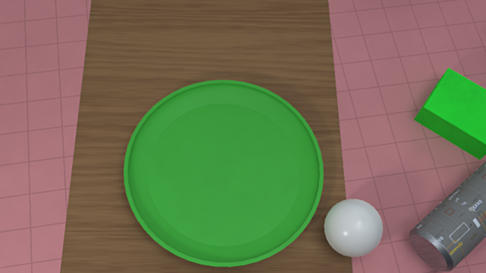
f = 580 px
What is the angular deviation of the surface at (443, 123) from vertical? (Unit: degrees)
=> 1
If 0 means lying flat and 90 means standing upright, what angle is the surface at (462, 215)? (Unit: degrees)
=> 11
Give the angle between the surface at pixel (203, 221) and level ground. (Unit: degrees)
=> 0
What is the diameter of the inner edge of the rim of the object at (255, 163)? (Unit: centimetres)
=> 19.9
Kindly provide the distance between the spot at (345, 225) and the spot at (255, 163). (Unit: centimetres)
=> 12.3
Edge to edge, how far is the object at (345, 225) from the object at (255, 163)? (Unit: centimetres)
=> 1.3
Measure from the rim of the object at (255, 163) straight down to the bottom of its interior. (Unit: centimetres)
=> 1.2
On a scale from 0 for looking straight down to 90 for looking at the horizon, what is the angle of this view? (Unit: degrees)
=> 24
